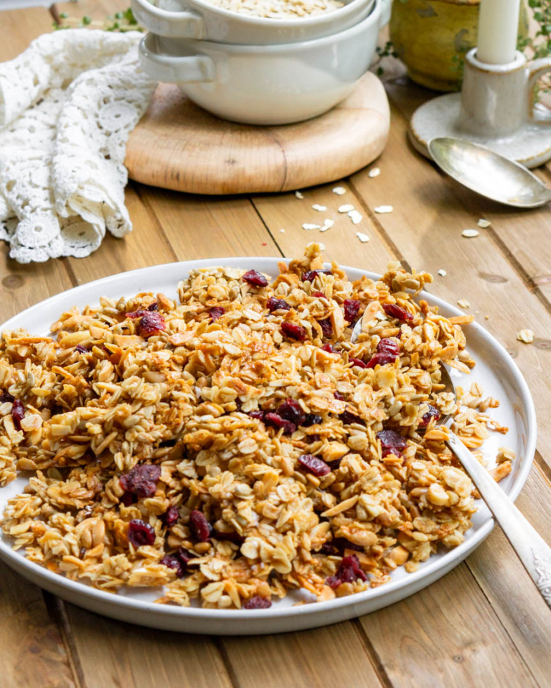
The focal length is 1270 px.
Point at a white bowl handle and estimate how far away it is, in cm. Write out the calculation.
Pixel: (174, 65)
Edge pixels: (140, 55), (215, 76)
Size in the image = √((215 − 140)² + (76 − 55)²) = 78 px
True size ≈ 4.4 cm
Distance = focal length × true size ÷ size in the image = 1270 × 4.4 ÷ 78 = 71.6 cm
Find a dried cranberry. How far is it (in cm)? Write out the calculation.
Pixel: (141, 480)
Edge pixels: (122, 487), (160, 473)
Size in the image = √((160 − 122)² + (487 − 473)²) = 40 px
True size ≈ 1.7 cm
Distance = focal length × true size ÷ size in the image = 1270 × 1.7 ÷ 40 = 54.0 cm
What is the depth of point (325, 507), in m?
0.53
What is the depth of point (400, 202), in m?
0.74
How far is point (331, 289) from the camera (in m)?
0.61
